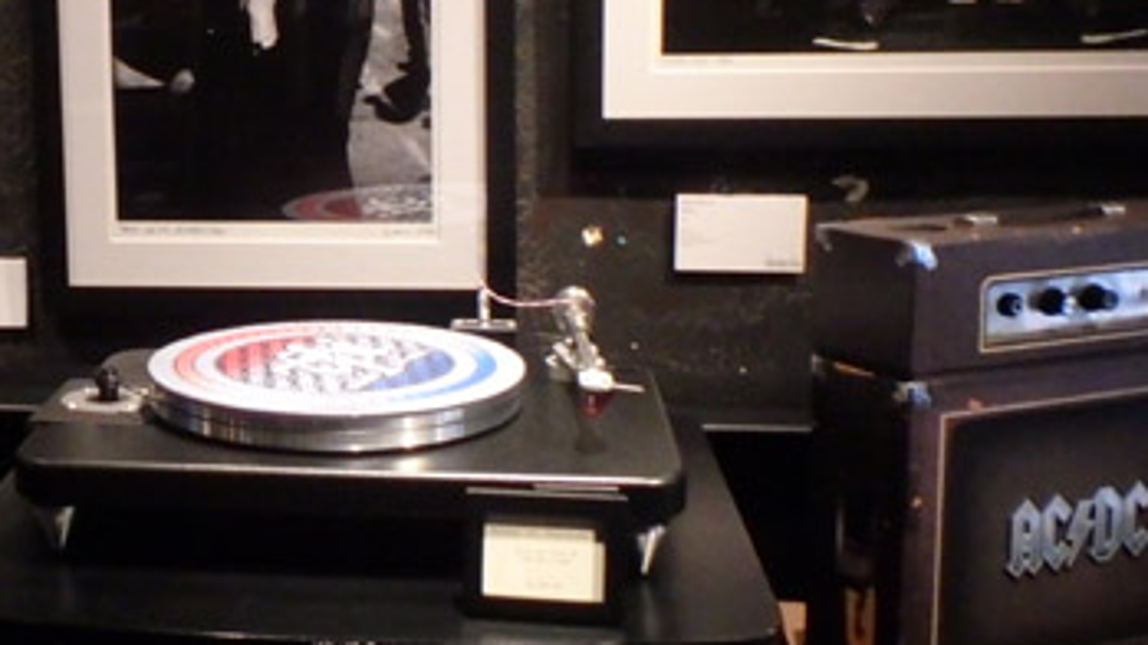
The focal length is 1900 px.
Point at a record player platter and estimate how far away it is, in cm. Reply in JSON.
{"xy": [337, 386], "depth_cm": 144.4}
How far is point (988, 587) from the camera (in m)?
1.421
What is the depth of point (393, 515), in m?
1.332
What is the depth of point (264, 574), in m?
1.388
